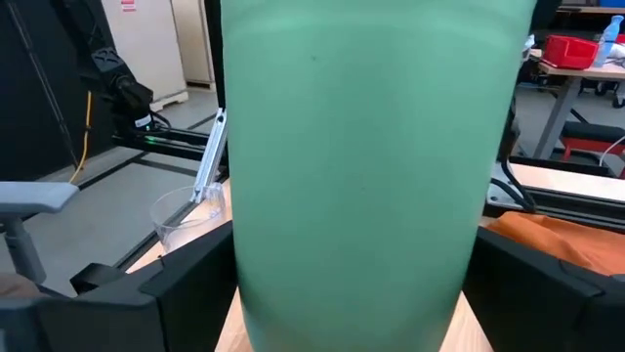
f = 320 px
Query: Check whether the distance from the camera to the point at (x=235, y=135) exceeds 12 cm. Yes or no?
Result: no
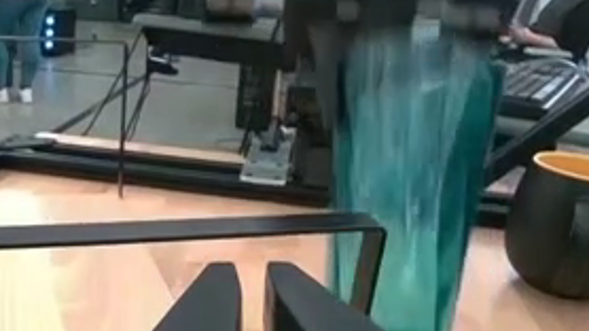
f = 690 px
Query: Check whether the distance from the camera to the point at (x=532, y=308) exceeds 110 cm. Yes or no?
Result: no
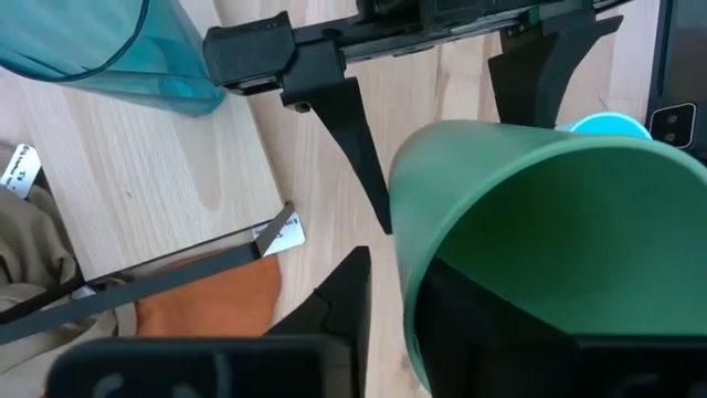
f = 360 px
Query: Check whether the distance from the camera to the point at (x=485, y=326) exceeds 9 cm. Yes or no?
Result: no
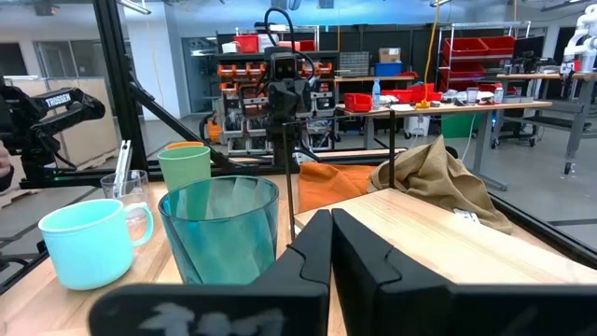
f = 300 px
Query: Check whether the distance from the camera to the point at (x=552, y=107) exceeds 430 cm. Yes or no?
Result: no
